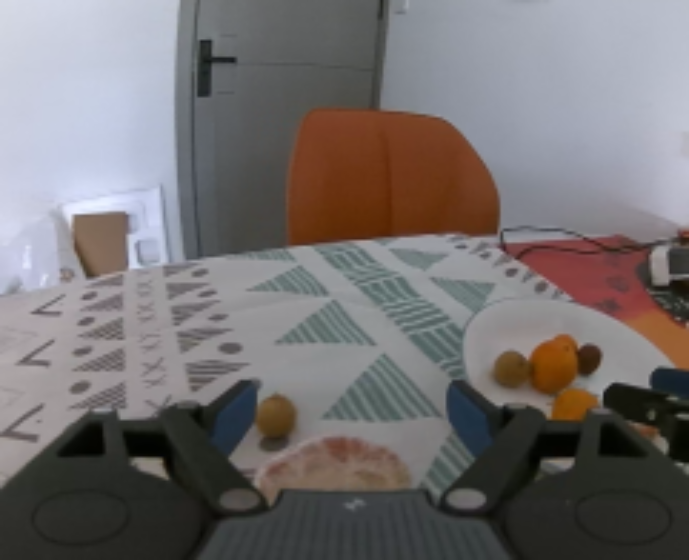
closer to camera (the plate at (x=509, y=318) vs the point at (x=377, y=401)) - the point at (x=377, y=401)
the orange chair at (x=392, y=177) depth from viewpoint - 76.7 cm
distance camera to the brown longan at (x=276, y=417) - 21.5 cm
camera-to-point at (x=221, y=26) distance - 121.2 cm
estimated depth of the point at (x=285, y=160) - 157.5 cm
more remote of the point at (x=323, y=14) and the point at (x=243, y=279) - the point at (x=323, y=14)
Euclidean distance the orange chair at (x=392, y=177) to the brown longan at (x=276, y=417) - 63.8 cm
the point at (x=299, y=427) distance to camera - 22.9 cm
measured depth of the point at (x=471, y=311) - 36.3 cm
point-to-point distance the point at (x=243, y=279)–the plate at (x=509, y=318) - 25.6 cm
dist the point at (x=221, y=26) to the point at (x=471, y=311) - 145.3 cm
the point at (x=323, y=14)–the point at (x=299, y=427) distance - 163.9 cm
